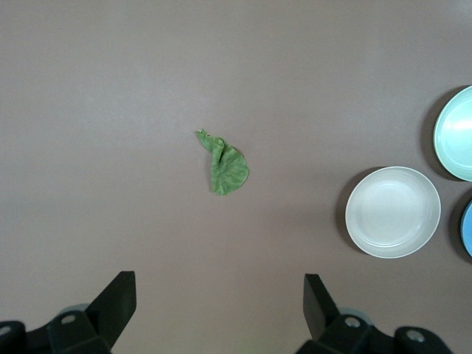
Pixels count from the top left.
Check the wrist cam and decide if the hand goes up or down to aim at the green wrinkled lettuce leaf.

up

how far do the fingers have to go forward to get to the green wrinkled lettuce leaf
Report lengths in centimeters. Round it. Leave out the unit.

44

